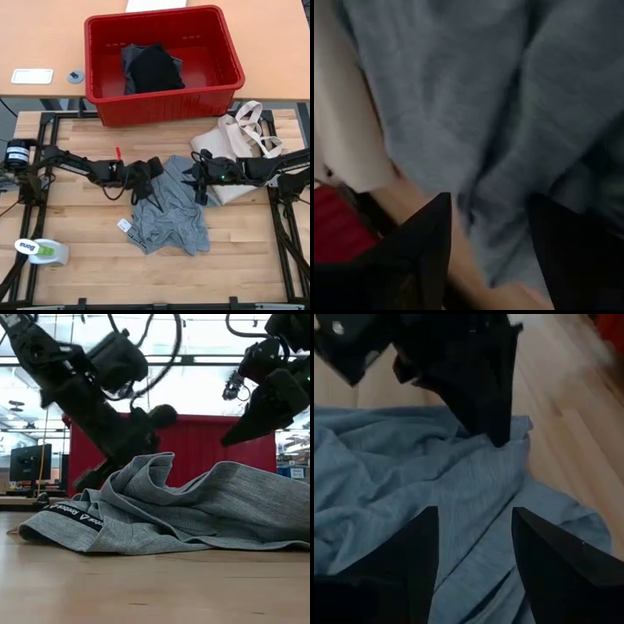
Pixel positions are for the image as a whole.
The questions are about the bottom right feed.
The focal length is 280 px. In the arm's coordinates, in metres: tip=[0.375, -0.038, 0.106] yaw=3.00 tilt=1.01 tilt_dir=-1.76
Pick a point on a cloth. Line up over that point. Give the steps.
Cloth: pixel (473, 516)
Where the gripper would land: (455, 580)
Gap right in the image: about 0.013 m
Gap up in the image: about 0.043 m
Image right, in the arm's axes = (cos(yaw), sin(yaw)) = (cos(3.00), sin(3.00)) = (-0.990, 0.141)
Image up, in the arm's axes = (-sin(yaw), cos(yaw)) = (-0.141, -0.990)
Move = gap right * image right + gap up * image up = 0.013 * (-0.990, 0.141) + 0.043 * (-0.141, -0.990) = (-0.019, -0.041) m
New position = tip + move = (0.375, -0.038) + (-0.019, -0.041) = (0.356, -0.079) m
Length of the move = sqrt((-0.019)^2 + (-0.041)^2) = 0.045 m
Lined up before moving (within 0.02 m)? 0.045 >= 0.02, so no
